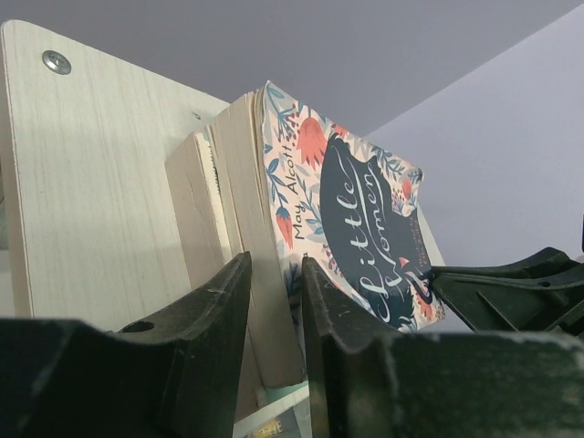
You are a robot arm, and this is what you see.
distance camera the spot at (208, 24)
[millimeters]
415 millimeters

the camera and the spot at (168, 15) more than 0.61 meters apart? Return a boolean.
false

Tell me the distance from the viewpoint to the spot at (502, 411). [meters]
0.029 meters

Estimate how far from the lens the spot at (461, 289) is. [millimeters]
272 millimeters

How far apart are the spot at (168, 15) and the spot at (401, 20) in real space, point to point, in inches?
13.3 inches

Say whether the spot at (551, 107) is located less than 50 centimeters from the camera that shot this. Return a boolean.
false

